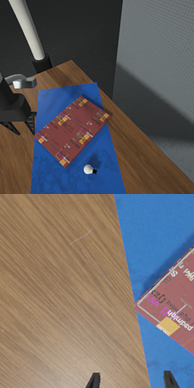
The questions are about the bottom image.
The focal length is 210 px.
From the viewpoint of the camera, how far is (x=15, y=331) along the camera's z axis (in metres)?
0.209

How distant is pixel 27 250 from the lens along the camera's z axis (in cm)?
17.0

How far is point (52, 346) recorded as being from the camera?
20.9cm

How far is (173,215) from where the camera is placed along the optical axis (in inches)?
5.34

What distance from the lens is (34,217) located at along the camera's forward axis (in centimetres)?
15.8

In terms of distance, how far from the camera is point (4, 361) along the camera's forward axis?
0.750 feet
